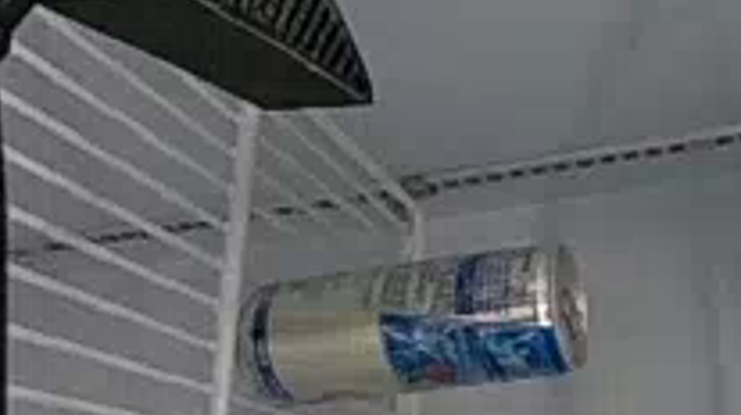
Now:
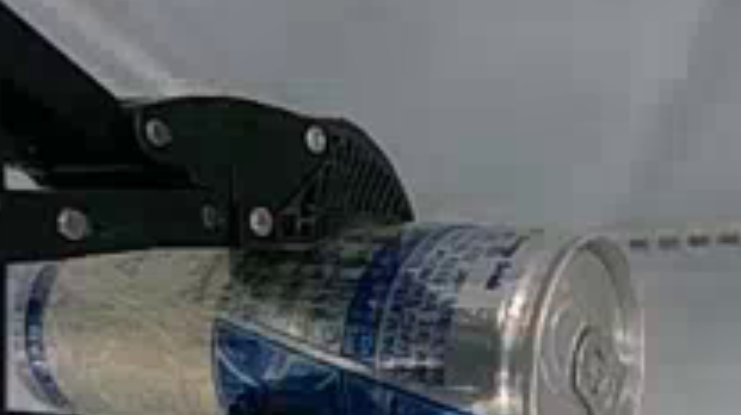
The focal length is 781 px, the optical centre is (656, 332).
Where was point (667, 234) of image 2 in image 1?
[606, 153]
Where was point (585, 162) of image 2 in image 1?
[544, 92]
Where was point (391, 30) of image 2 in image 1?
out of view
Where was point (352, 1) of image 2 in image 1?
out of view
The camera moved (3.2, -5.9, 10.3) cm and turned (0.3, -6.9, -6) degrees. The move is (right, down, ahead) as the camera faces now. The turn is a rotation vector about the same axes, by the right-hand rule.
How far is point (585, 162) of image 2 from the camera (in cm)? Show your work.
Same point in image 1: (544, 92)
Lens distortion: small
Without the rotation = (544, 92) rotated by (-0.3, 6.9, 6) degrees = (664, 93)
Disparity in x = 664 − 585 = 79 px
Pixels from centre = 664 − 656 = 8 px
Depth = (focal length × move right − pixels from centre × move ahead) / disparity = (781 × 3.2 − 8 × 10.3) / 79 = (2499.2 − 82.4) / 79 = 2416.8 / 79 = 30.6 cm
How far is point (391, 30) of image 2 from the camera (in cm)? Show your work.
Same point in image 1: out of view, so can't triangulate
Estimated depth ≈ 23.3 cm
